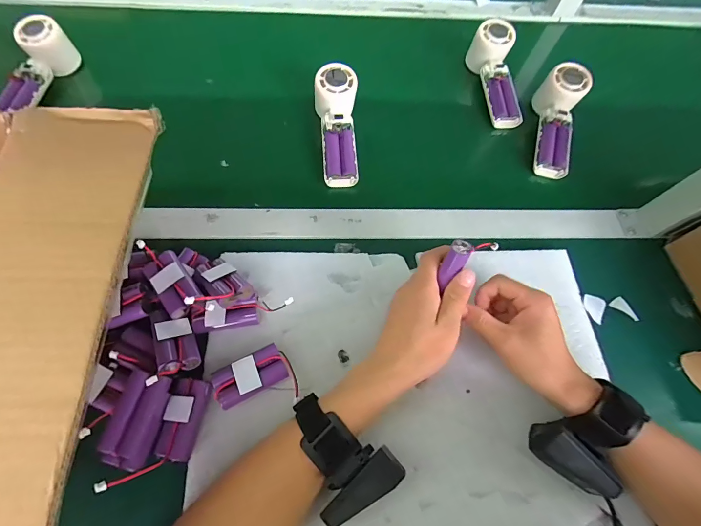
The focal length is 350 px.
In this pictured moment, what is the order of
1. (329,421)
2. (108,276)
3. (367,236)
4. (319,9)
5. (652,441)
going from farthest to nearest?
(319,9)
(367,236)
(652,441)
(329,421)
(108,276)

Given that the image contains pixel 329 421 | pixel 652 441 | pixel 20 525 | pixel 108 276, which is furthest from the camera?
pixel 652 441

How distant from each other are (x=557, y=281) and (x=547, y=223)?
0.250 feet

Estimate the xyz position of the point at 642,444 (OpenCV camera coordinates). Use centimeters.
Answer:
(24.2, 15.1, 30.8)

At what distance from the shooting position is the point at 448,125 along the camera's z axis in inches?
21.54

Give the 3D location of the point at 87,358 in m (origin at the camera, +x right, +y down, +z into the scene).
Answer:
(-0.149, 0.054, 0.191)

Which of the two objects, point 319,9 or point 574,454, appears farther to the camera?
point 319,9

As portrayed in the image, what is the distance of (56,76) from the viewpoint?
0.481m

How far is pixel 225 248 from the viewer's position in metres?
0.393

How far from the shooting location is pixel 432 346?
0.293 meters

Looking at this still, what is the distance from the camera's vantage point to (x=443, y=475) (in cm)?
32.3

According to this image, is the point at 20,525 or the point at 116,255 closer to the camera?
the point at 20,525

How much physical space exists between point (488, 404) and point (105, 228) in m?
0.357

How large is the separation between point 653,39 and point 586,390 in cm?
74.6

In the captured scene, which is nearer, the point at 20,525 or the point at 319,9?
the point at 20,525

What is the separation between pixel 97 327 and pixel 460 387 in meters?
0.312

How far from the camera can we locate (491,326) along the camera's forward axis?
1.064 ft

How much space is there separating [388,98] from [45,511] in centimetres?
60.1

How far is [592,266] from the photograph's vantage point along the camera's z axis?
16.43 inches

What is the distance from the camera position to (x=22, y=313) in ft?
0.642

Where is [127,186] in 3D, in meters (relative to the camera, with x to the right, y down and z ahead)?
(-0.158, -0.054, 0.238)

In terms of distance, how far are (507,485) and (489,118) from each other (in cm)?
46.2

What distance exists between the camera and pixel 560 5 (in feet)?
2.031
